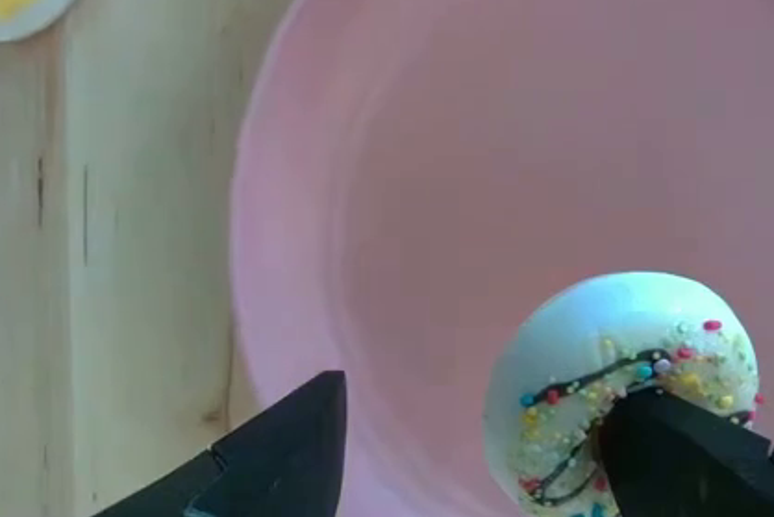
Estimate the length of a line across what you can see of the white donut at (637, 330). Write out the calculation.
Physical size ≈ 4.7 cm
Edge pixels: (502, 487), (722, 301)
Apparent size = √((722 - 502)² + (487 - 301)²) = 288 px
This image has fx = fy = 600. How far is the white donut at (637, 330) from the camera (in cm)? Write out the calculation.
Depth = focal length · physical size / apparent size = 600 · 4.7 / 288 = 9.8 cm
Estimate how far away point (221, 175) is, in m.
0.15
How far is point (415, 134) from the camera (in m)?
0.14
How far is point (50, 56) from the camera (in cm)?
15.3
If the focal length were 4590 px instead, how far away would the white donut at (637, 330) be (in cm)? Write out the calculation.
Depth = focal length · physical size / apparent size = 4590 · 4.7 / 288 = 74.9 cm
